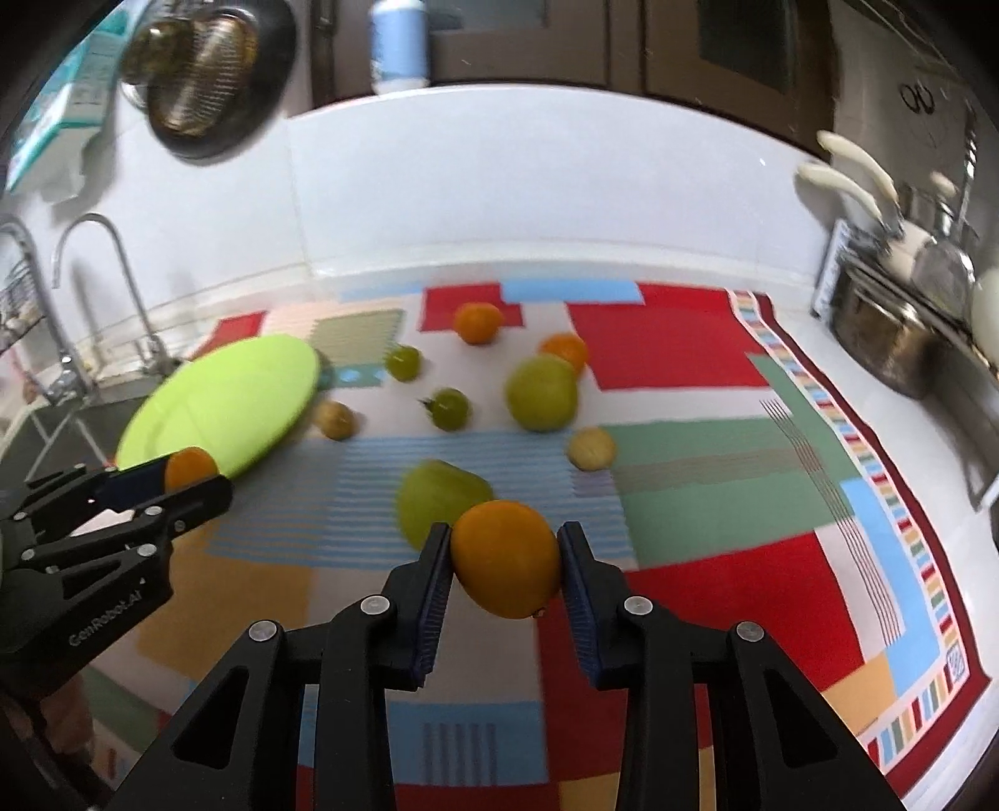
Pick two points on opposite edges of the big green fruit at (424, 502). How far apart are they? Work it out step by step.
Real size ≈ 4.1 cm
Endpoints: (397, 522), (468, 472)
Size in the image = √((468 - 397)² + (522 - 472)²) = 87 px
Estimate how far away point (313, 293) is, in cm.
40.7
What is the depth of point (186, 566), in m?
0.17
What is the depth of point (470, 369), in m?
0.31
